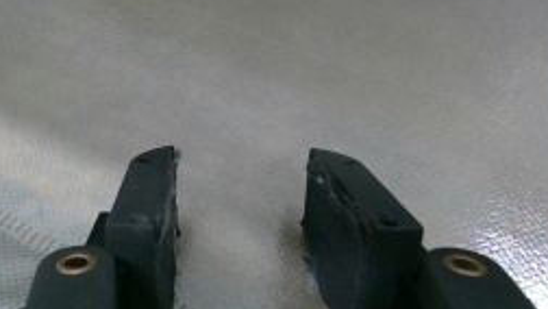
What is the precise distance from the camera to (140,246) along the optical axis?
67 millimetres

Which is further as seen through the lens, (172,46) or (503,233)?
(172,46)

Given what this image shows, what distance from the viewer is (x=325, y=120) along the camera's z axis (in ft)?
0.436

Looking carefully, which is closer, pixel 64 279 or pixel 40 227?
pixel 64 279

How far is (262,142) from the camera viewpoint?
0.405 feet

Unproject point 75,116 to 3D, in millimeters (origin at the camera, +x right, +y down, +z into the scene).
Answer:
(-56, -11, 126)

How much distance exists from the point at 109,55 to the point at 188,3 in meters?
0.036

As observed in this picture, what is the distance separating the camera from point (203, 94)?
0.451 ft

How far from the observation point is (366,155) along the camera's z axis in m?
0.124

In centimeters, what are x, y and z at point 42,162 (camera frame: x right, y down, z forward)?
(-5.9, 0.2, 11.3)

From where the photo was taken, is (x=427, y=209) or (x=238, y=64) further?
(x=238, y=64)

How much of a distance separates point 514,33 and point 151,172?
0.130 metres

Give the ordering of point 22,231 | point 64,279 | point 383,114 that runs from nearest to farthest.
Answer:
point 64,279 < point 22,231 < point 383,114

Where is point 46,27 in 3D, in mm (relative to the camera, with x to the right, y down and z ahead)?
(-79, -45, 156)

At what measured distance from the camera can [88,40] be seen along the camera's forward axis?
0.154 meters

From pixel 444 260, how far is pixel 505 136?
0.072 m

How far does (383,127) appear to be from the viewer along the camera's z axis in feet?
0.435

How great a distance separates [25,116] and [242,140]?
0.205ft

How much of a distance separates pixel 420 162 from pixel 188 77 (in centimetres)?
7.0

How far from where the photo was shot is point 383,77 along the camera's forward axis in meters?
0.149

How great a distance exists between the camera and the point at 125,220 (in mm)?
67

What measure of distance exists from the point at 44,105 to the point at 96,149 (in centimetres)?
2.7

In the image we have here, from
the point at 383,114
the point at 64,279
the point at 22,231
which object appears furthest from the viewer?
the point at 383,114
